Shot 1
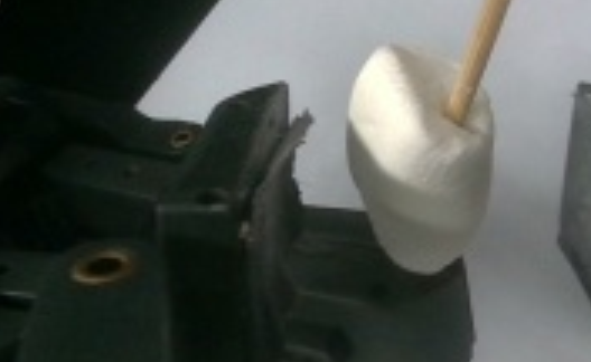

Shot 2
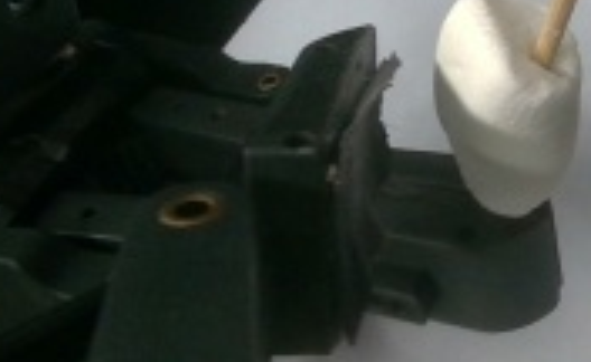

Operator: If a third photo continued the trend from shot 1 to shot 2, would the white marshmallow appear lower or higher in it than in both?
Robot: Higher.
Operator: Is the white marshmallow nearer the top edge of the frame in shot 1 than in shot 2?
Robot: No.
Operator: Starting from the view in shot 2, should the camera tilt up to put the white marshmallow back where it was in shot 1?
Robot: Yes.
